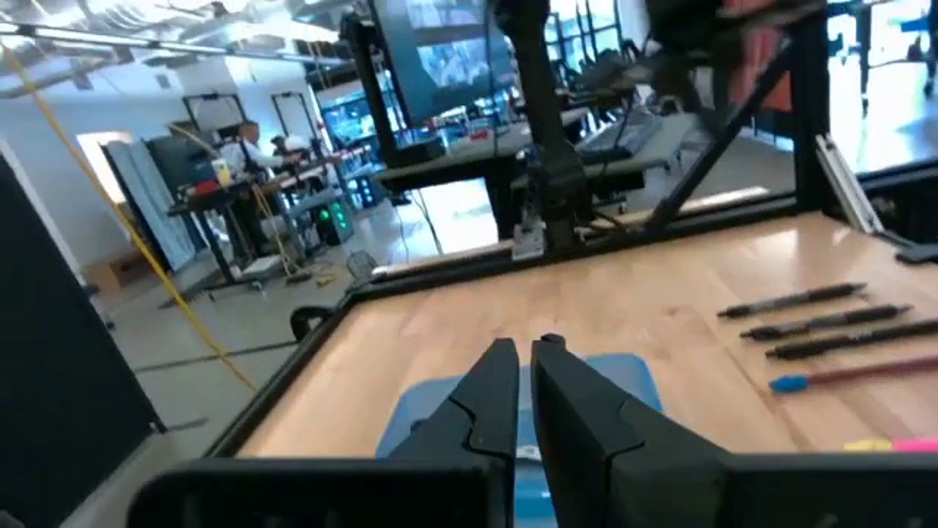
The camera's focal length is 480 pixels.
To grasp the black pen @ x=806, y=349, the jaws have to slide right.
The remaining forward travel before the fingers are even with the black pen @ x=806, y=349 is 260 mm.
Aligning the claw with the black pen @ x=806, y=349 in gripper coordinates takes 275 mm right and 147 mm down.
